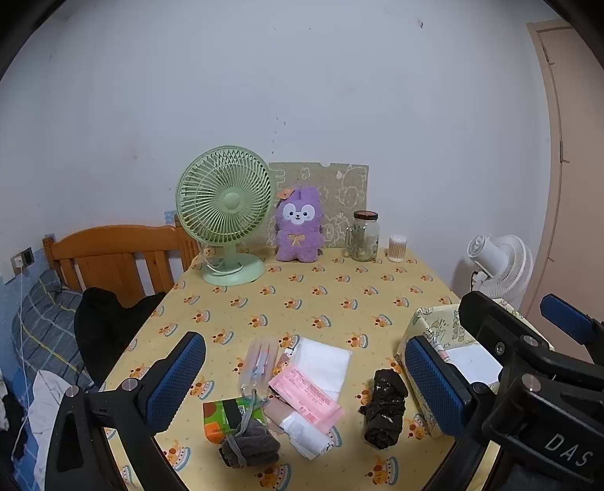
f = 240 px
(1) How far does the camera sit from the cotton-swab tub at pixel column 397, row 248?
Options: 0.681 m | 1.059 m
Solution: 0.681 m
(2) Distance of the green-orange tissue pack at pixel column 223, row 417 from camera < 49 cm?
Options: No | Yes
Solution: Yes
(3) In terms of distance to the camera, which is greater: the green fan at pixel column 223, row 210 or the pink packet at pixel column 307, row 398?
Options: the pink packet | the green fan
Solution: the green fan
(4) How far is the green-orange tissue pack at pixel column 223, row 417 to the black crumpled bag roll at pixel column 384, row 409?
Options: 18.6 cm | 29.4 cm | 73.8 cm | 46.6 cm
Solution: 18.6 cm
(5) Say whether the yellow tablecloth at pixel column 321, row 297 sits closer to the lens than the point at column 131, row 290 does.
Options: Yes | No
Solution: Yes
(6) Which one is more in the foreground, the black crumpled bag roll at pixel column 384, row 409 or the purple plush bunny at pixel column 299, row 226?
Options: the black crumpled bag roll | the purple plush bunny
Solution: the black crumpled bag roll
